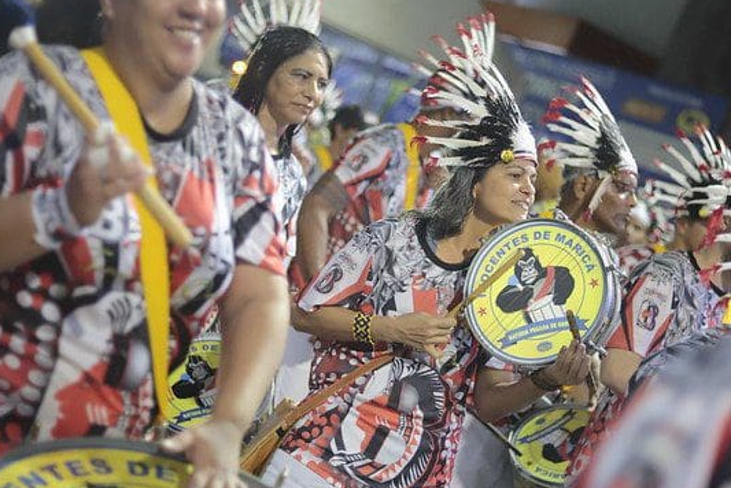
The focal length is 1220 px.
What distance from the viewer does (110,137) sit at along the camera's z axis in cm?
191

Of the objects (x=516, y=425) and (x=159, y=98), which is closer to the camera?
(x=159, y=98)

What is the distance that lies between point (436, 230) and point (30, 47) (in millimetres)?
2268

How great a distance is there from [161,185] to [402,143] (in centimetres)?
391

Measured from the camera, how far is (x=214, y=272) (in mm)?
2259

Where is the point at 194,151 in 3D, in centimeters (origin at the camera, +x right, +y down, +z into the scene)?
(-31, -17, 221)

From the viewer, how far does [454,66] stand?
16.1 ft

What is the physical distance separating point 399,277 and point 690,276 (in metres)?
1.58

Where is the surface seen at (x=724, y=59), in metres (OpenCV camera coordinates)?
(6.04, -3.10, 20.25)

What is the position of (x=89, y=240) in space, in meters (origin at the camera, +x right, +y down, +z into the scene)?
(-0.48, -0.01, 2.12)

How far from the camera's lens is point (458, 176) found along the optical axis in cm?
426

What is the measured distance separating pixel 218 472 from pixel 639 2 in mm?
20609

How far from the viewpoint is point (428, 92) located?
502 cm

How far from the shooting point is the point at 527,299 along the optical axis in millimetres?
4009

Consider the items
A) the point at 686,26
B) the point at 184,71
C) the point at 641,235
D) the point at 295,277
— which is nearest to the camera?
the point at 184,71

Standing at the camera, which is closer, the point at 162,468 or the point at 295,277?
the point at 162,468

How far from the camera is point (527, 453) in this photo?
4.63 metres

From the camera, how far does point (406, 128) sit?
6060mm

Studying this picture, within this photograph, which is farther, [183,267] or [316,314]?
[316,314]

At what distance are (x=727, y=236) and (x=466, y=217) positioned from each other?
1379mm

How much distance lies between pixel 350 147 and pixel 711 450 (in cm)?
489

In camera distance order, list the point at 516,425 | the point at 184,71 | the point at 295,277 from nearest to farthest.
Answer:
1. the point at 184,71
2. the point at 516,425
3. the point at 295,277

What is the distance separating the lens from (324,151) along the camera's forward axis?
10008 mm
